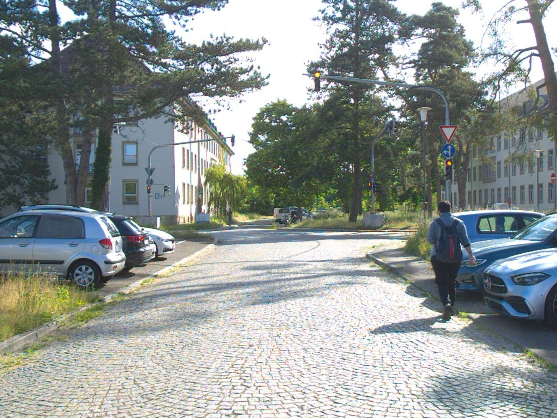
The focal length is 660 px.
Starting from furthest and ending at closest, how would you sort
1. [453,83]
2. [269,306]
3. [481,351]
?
[453,83], [269,306], [481,351]

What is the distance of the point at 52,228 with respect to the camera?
13240 mm

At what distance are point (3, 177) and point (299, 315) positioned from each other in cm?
5904

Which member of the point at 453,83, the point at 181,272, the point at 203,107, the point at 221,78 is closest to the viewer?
the point at 181,272

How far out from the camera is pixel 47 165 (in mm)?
62216

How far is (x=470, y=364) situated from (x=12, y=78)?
28680mm

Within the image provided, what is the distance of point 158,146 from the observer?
52.9m

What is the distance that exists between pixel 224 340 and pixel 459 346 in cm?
273

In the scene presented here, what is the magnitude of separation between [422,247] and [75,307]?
497 inches

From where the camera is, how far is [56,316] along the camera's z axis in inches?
382

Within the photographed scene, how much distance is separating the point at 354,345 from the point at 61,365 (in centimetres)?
312

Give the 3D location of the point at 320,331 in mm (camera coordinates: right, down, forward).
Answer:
(529, 1452, 8186)

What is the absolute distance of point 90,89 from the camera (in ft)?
112

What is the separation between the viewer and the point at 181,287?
43.9 ft

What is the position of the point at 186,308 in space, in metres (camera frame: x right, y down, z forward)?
(-1.47, 1.51, 10.58)

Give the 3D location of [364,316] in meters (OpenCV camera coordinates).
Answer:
(1.23, 1.47, 9.47)

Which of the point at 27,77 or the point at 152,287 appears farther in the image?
the point at 27,77

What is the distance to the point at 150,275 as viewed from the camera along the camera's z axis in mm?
16534

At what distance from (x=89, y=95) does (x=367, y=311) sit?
89.8ft

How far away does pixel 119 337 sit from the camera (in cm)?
826

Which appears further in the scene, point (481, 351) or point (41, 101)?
point (41, 101)

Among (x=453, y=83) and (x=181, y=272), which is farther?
(x=453, y=83)

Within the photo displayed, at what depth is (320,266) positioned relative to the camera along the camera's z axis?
18.1 m
